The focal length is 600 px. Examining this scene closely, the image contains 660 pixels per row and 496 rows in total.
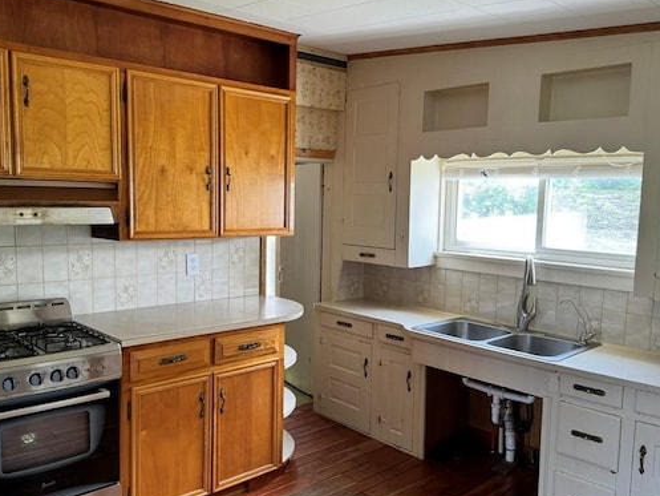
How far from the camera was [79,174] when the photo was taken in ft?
8.77

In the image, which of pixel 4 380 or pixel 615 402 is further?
pixel 615 402

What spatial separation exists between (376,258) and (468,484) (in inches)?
58.0

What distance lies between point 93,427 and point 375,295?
93.2 inches

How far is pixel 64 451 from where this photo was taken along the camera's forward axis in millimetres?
2430

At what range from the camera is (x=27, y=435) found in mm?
2314

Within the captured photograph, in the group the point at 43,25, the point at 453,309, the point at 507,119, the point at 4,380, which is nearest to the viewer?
the point at 4,380

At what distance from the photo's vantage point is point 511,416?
354cm

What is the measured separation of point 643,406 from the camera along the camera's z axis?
268 centimetres

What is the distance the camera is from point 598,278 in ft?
11.0

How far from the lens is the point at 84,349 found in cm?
245

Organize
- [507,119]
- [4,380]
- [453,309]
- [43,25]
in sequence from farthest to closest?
[453,309] > [507,119] > [43,25] > [4,380]

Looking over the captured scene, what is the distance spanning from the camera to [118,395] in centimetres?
258

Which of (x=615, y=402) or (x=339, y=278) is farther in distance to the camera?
(x=339, y=278)

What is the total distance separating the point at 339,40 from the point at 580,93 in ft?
4.48

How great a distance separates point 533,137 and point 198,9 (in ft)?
6.08

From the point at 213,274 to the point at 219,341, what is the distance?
674mm

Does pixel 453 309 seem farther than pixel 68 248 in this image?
Yes

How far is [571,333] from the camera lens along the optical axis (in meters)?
3.47

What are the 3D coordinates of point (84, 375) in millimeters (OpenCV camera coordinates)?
(-1015, 527, 2431)

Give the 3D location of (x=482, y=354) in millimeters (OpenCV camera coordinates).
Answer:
(807, 564, 3228)

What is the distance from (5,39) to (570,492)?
3.35 m

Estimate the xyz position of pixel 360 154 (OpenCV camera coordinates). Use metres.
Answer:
(0.20, -0.62, 4.04)
